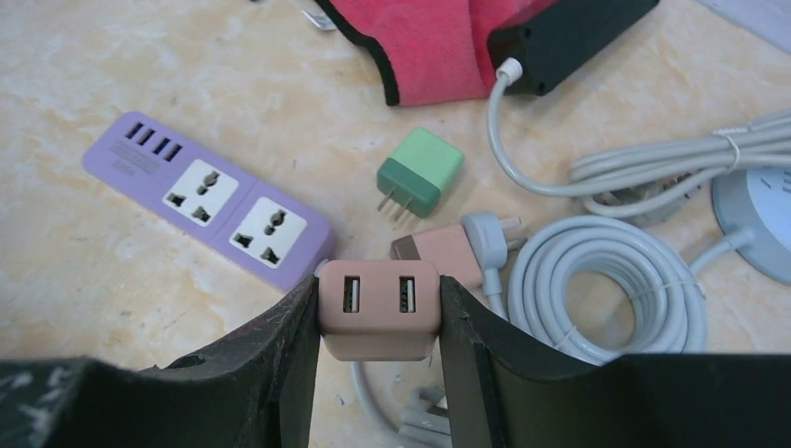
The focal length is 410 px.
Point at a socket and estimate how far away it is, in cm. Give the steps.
Position in the image: (207, 196)
Edge pixels: (190, 236), (232, 163)
Apparent size = √((232 − 190)² + (236 − 163)²) = 84 px
Real size ≈ 4.9 cm
Distance from the camera = focal length × real size / apparent size = 410 × 4.9 / 84 = 23.9 cm
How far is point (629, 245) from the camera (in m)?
0.231
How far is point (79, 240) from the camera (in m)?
0.258
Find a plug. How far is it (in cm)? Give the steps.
Position in the image: (419, 170)
Edge pixels: (397, 203), (440, 139)
Apparent size = √((440 − 397)² + (203 − 139)²) = 77 px
Real size ≈ 4.9 cm
Distance from the camera = focal length × real size / apparent size = 410 × 4.9 / 77 = 26.1 cm
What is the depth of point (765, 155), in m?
0.236
